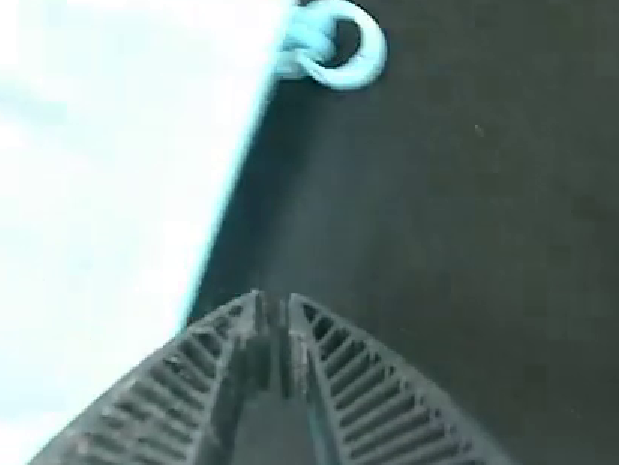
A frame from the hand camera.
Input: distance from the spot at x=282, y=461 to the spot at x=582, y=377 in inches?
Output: 3.1 inches
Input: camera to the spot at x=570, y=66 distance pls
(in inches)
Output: 7.7 inches
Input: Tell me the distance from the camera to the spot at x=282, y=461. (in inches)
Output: 6.6 inches
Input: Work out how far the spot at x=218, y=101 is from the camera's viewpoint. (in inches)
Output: 6.8 inches
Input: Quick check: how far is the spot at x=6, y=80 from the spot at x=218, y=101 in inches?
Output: 2.2 inches
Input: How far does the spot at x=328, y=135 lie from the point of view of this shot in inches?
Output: 7.3 inches
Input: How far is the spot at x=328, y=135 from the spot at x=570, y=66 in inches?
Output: 2.9 inches
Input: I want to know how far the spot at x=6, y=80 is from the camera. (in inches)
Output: 7.0 inches
